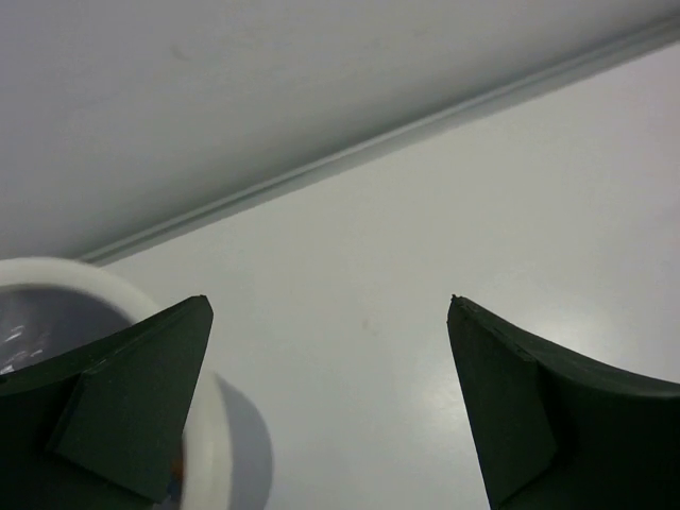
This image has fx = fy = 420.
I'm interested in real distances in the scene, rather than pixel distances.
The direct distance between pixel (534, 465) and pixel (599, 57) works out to 787 mm.
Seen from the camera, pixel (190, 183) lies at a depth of 578 mm.
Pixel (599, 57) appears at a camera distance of 669 mm.
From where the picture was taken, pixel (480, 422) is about 115 mm away.
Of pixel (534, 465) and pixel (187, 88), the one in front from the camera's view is pixel (534, 465).
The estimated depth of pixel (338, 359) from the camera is 484 mm.
